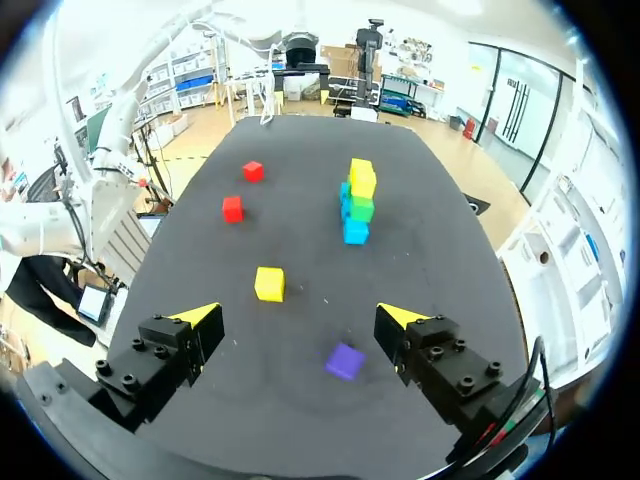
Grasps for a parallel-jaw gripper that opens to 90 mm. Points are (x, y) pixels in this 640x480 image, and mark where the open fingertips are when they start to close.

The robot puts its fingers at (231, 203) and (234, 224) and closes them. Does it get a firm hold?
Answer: Yes

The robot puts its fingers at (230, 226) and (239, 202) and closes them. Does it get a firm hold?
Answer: Yes

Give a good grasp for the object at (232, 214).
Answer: [[220, 214], [250, 212]]

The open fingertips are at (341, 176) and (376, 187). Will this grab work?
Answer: Yes

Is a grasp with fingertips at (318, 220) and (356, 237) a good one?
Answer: No

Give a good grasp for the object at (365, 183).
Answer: [[337, 184], [382, 192]]

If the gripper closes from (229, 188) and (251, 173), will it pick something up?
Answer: No

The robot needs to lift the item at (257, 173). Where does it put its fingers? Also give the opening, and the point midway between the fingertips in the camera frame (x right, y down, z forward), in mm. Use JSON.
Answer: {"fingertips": [[240, 178], [268, 172]], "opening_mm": 60, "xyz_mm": [-111, -122, 423]}

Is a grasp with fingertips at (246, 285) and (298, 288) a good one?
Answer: Yes

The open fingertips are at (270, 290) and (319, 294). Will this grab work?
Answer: No

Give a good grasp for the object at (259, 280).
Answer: [[251, 287], [293, 288]]

